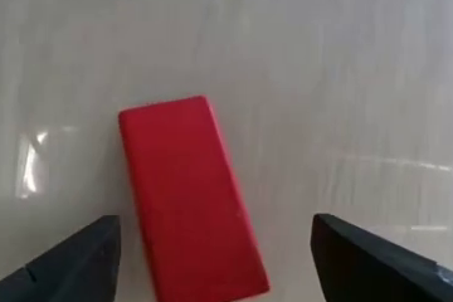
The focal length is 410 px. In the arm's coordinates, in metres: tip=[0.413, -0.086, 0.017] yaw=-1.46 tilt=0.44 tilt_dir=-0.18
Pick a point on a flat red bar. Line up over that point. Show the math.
Flat red bar: pixel (190, 206)
Where the gripper would land: (224, 234)
Gap right in the image ≈ -0.009 m
Gap up in the image ≈ 0.007 m
Image right, in the arm's axes = (cos(yaw), sin(yaw)) = (cos(-1.46), sin(-1.46)) = (0.111, -0.994)
Image up, in the arm's axes = (-sin(yaw), cos(yaw)) = (0.994, 0.111)
Move = gap right · image right + gap up · image up = -0.009 · (0.111, -0.994) + 0.007 · (0.994, 0.111) = (0.006, 0.010) m
New position = tip + move = (0.413, -0.086) + (0.006, 0.010) = (0.419, -0.076) m
Length of the move = √(0.006² + 0.010²) = 0.012 m
Lined up to begin with (within 0.02 m)? 0.012 < 0.02, so yes
